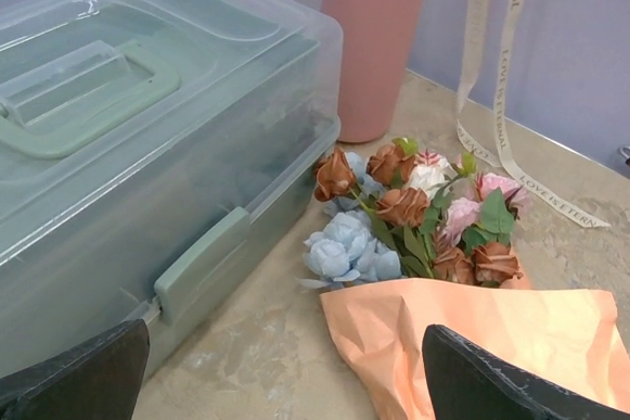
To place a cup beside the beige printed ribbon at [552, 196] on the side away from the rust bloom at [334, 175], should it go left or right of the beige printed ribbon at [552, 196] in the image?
right
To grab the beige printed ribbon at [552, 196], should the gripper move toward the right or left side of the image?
right
